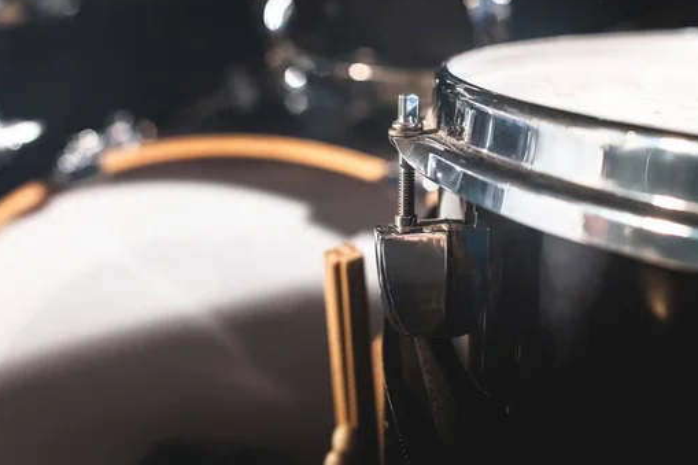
Please tell me the depth of the metal screw located at [403, 168] as seen from the camera. Give it in centimeters. Answer: approximately 34.6 centimetres
In this picture, how far from the camera is pixel [111, 379]? Give it in centimeters. Answer: approximately 49.4 centimetres
distance camera pixel [39, 324]
Give it in centimeters. Answer: approximately 51.0 centimetres
